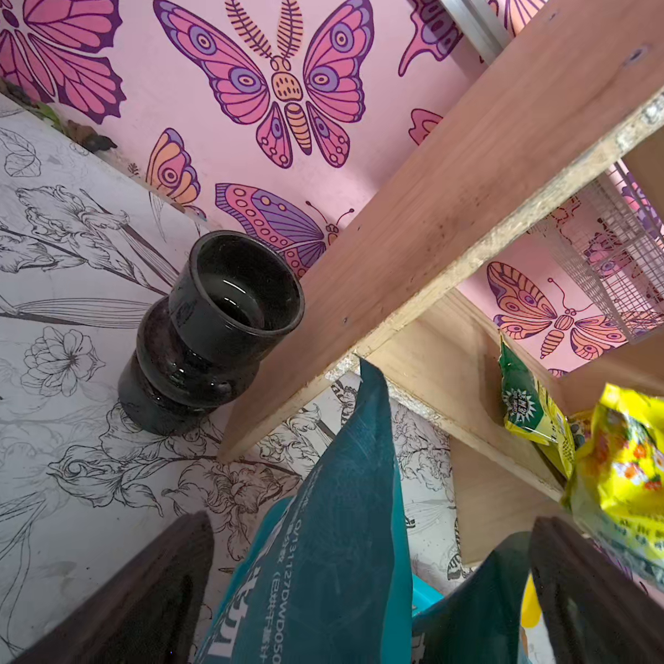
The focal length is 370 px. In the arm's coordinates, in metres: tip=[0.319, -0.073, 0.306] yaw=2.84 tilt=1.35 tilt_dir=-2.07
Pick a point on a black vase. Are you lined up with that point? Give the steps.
Black vase: pixel (188, 374)
Going straight down, the gripper lands at: (78, 663)
Gap right in the picture ≈ -0.024 m, ignoring height (the point only appears right of the landing spot because of the viewpoint)
Gap up in the picture ≈ 0.153 m
Picture right, in the arm's axes = (cos(yaw), sin(yaw)) = (cos(2.84), sin(2.84)) = (-0.955, 0.297)
Picture up, in the arm's axes = (-sin(yaw), cos(yaw)) = (-0.297, -0.955)
Move = gap right × picture right + gap up × picture up = -0.024 × (-0.955, 0.297) + 0.153 × (-0.297, -0.955) = (-0.023, -0.153) m
Target = tip + move = (0.319, -0.073) + (-0.023, -0.153) = (0.296, -0.226) m
Distance to move = √((-0.023)² + (-0.153)²) = 0.155 m
Lined up (within 0.02 m)? 0.155 ≥ 0.02, so no
